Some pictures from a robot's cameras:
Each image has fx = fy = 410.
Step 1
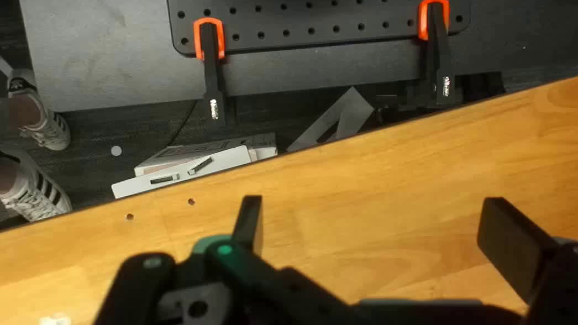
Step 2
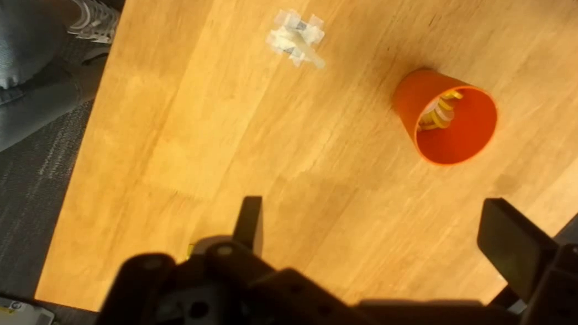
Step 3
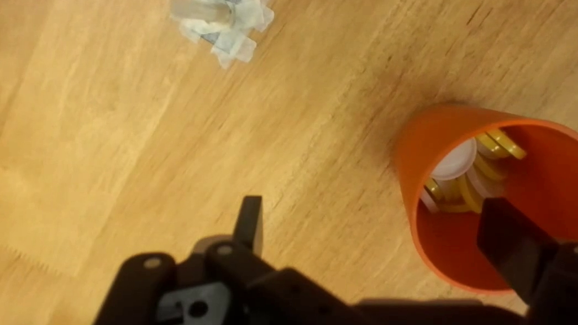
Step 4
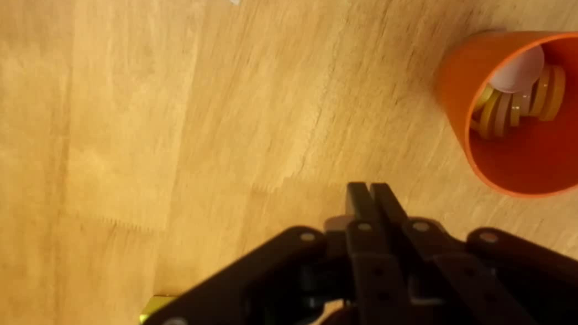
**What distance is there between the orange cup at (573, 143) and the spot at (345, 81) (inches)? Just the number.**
5.1

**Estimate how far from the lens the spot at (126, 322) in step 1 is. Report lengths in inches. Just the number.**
3.4

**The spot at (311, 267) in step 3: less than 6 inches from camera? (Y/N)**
N

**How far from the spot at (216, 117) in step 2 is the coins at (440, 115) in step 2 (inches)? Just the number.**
8.8

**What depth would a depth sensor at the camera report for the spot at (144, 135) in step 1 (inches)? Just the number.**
48.6

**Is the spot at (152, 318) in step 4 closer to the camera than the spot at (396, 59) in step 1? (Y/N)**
Y

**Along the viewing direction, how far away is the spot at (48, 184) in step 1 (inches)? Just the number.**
42.2

